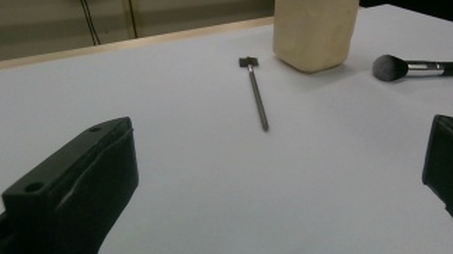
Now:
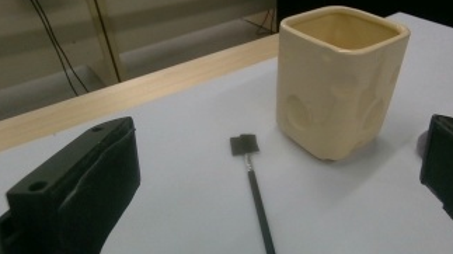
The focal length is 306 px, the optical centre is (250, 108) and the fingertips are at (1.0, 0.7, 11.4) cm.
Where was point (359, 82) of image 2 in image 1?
[325, 6]
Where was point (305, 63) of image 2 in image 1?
out of view
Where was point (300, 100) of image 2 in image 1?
[288, 25]
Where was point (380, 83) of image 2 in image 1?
[340, 10]
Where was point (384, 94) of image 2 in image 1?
[344, 22]
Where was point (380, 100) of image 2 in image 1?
[341, 24]
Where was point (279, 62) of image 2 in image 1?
[275, 1]
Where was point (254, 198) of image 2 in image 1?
[252, 85]
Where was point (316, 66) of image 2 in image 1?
out of view
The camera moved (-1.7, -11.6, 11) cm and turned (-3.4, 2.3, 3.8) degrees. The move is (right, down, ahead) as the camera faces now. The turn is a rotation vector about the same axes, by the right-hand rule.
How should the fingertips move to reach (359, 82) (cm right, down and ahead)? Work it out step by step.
Match in image 1: (325, 6)
Lens distortion: small
Corrected for the turn = (325, 6) rotated by (3.4, -2.3, -3.8) degrees = (306, -18)
Disparity in y = -18 - 82 = -100 px
Pixels from centre = -18 - 108 = -126 px
Depth = (focal length × move down - pixels from centre × move ahead) / disparity = (306 × (-11.6) - (-126) × 11) / (-100) = (-3549.6 - (-1386)) / (-100) = -2163.6 / (-100) = 21.6 cm
Right of the camera = (x - centre x) × depth / focal length = (359 - 250) × 21.6 / 306 = 7.7 cm
Down from the camera = (y - centre y) × depth / focal length = (82 - 108) × 21.6 / 306 = -1.8 cm
Offset = (right, down, depth) - fingertips = (7.7, -1.8, 21.6) - (1.0, 0.7, 11.4) = (6.7, -2.5, 10.2) cm
Between the fingers? no
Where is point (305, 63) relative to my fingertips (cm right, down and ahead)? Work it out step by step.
Match in image 1: out of view, so can't triangulate
Depth by eye ≈ 22.8 cm
Right of the camera = (x - centre x) × depth / focal length = (305 - 250) × 22.8 / 306 = 4.1 cm
Down from the camera = (y - centre y) × depth / focal length = (63 - 108) × 22.8 / 306 = -3.4 cm
Offset = (right, down, depth) - fingertips = (4.1, -3.4, 22.8) - (1.0, 0.7, 11.4) = (3.1, -4.1, 11.4) cm
Between the fingers? no
